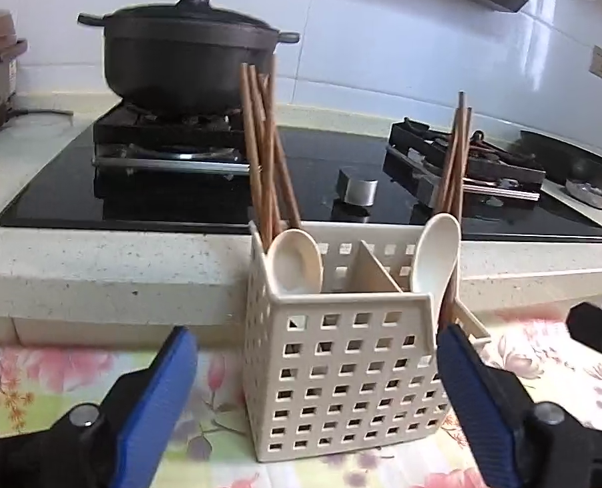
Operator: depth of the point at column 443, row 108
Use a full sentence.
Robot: In camera coordinates, the point at column 443, row 108 has a depth of 91.4 cm.
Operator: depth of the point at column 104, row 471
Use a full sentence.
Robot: In camera coordinates, the point at column 104, row 471 has a depth of 6.5 cm.
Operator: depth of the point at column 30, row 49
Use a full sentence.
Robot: In camera coordinates, the point at column 30, row 49 has a depth of 63.3 cm.
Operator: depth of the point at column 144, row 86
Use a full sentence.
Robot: In camera coordinates, the point at column 144, row 86 has a depth of 42.2 cm.
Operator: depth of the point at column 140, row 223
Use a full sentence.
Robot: In camera coordinates, the point at column 140, row 223 has a depth of 32.8 cm.
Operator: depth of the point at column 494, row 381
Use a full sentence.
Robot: In camera coordinates, the point at column 494, row 381 has a depth of 8.8 cm.
